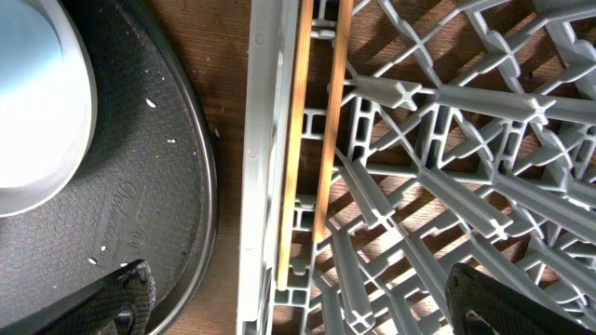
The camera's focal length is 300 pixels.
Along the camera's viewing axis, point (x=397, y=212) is 9.1 inches out.
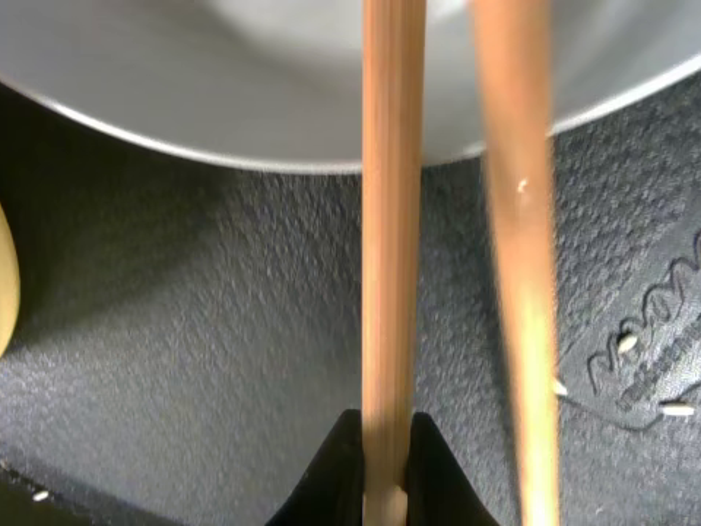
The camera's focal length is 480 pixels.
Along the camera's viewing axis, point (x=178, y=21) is 3.3 inches out.
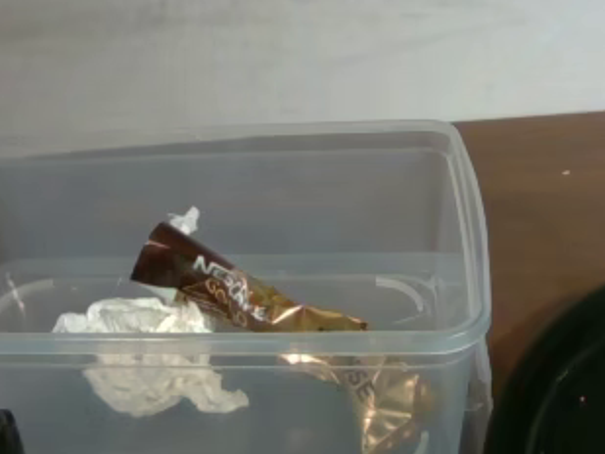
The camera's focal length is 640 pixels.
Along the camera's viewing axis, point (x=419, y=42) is 22.7 inches out.
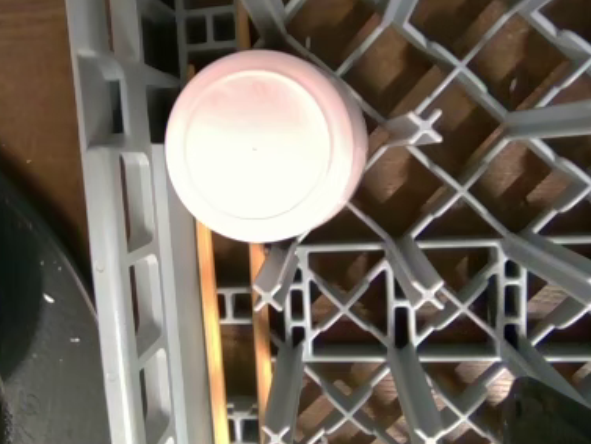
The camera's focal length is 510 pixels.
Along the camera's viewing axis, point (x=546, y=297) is 9.8 inches out.
